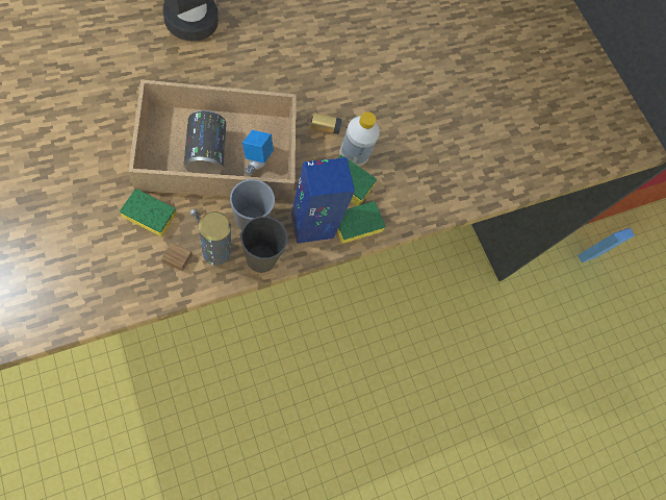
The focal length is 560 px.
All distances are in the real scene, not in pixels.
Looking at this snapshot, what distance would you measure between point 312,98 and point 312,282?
953 mm

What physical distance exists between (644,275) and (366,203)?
1711mm

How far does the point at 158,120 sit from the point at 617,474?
1930 mm

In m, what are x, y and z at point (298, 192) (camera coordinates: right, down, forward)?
(-0.062, -0.103, 1.010)

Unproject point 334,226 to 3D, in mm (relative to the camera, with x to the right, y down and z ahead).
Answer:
(3, -44, 1054)

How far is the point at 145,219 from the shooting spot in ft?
3.41

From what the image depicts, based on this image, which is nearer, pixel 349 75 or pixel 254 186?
pixel 254 186

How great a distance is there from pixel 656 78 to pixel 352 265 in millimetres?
1148

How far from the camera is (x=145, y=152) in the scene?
1110mm

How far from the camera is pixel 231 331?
195.3 centimetres

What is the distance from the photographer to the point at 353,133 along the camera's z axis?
109.5 cm

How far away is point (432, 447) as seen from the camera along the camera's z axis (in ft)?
6.33

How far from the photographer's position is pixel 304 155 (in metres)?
1.17

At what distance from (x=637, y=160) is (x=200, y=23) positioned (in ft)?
3.40

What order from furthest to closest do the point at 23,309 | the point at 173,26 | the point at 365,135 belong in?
the point at 173,26 > the point at 365,135 > the point at 23,309

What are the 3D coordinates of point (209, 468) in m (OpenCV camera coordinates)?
(-0.391, 0.692, 1.789)

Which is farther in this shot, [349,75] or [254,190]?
[349,75]

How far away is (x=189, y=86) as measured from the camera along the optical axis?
109.6cm

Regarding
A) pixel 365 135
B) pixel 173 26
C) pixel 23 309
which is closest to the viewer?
pixel 23 309

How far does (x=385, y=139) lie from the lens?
4.000ft

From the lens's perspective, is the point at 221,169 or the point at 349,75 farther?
the point at 349,75

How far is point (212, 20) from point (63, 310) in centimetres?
67.5

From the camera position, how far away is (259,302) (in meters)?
2.01
